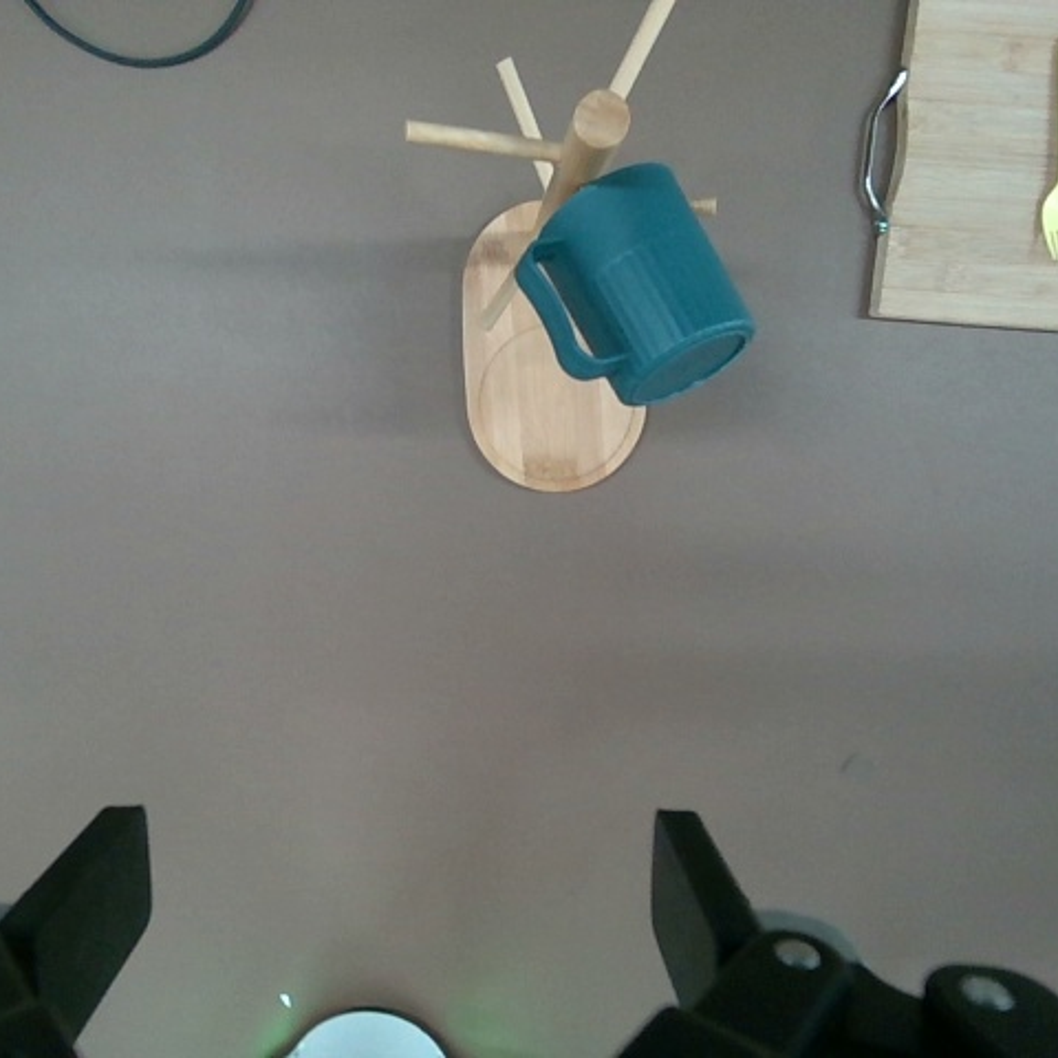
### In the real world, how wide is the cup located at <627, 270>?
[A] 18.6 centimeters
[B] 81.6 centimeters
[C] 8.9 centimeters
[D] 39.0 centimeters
C

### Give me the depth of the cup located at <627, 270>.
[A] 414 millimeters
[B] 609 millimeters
A

